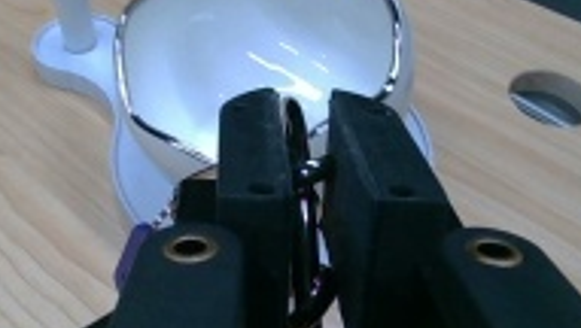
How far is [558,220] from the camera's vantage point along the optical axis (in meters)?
0.345

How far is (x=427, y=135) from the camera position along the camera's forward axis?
36.2cm

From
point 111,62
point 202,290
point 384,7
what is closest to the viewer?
point 202,290

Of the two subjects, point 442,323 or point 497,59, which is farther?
point 497,59

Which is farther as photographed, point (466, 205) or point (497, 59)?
point (497, 59)

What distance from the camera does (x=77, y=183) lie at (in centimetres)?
34.6

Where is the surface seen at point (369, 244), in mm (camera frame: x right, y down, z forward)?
(9, 9, 79)

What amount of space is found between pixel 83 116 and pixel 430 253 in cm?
33.2

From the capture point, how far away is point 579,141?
383mm

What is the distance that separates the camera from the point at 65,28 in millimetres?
383

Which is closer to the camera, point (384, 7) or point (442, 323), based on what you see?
point (442, 323)

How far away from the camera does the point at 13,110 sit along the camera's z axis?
0.378m

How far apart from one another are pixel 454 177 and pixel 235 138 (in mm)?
286

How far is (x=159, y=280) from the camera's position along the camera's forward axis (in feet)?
0.216

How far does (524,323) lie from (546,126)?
353mm

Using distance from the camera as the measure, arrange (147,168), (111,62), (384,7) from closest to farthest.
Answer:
1. (384,7)
2. (147,168)
3. (111,62)

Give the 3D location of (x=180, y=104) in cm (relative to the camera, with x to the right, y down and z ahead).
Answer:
(-5.2, -2.8, 30.7)

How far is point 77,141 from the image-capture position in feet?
1.197

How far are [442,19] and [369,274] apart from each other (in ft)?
1.316

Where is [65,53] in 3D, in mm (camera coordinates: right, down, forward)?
(-138, -68, 394)

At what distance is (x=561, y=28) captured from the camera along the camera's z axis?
452 mm

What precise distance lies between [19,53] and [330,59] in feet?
0.677

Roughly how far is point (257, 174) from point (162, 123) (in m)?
0.218
